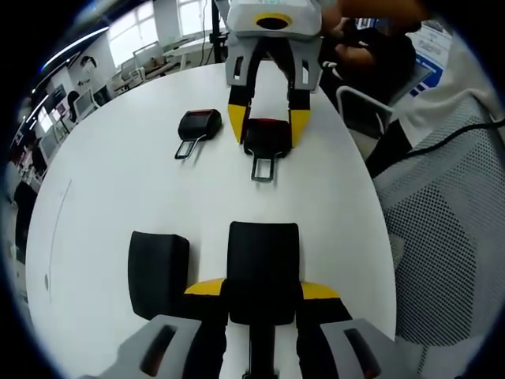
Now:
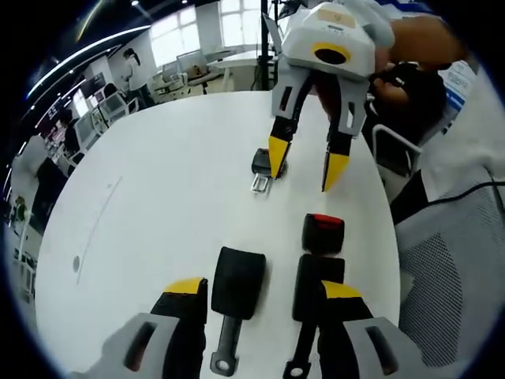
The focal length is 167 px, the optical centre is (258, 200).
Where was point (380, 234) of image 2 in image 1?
[356, 190]
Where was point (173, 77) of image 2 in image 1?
[132, 74]
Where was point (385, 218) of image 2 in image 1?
[359, 170]
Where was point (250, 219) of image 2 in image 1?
[179, 192]
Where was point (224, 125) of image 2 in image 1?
[164, 101]
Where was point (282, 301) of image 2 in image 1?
hidden
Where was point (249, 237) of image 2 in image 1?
[178, 213]
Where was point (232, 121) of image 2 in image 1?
[172, 96]
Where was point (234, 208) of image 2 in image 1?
[163, 183]
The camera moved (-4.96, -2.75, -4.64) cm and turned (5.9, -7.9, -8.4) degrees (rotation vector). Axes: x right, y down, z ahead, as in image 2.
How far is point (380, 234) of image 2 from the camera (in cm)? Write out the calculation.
Match in image 1: (356, 190)
Lens distortion: too large to triangulate
Estimated depth ≈ 19.4 cm
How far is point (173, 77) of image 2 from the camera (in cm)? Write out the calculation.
Match in image 1: (132, 74)
Lens distortion: too large to triangulate
Estimated depth ≈ 199.8 cm
